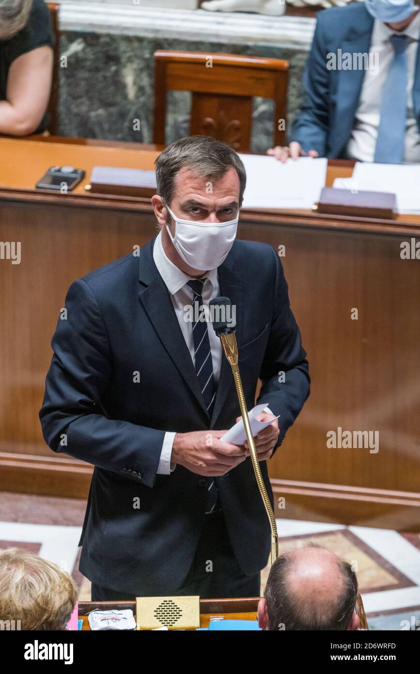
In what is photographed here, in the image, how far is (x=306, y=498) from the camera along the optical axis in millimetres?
7949

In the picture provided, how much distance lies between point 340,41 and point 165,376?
468 cm

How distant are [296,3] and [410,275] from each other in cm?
424

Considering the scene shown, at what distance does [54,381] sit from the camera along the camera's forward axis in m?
4.31

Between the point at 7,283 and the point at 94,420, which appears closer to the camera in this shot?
the point at 94,420

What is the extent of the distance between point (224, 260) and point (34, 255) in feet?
10.4

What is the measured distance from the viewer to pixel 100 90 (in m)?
11.6

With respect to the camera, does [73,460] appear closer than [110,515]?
No

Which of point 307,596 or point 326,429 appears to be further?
point 326,429

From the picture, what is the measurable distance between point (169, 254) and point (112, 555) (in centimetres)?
81

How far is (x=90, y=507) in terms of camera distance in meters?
4.80

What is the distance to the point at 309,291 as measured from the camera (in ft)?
24.4

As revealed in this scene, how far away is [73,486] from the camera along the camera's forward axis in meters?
8.15

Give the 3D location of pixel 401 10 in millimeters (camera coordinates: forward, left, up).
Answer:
(8305, -883, 1501)

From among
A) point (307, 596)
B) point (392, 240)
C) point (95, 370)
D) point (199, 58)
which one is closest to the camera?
point (307, 596)

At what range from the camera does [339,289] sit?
24.3 feet

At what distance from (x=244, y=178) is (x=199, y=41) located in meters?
7.24

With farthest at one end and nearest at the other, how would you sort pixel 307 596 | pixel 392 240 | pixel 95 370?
pixel 392 240, pixel 95 370, pixel 307 596

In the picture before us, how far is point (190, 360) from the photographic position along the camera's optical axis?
14.3 feet

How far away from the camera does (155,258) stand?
4.45m

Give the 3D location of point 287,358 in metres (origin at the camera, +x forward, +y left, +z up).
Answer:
(4.86, -0.21, -0.06)

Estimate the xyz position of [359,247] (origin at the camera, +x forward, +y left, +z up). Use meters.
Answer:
(7.29, -0.60, 0.36)

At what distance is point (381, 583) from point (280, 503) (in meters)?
0.70
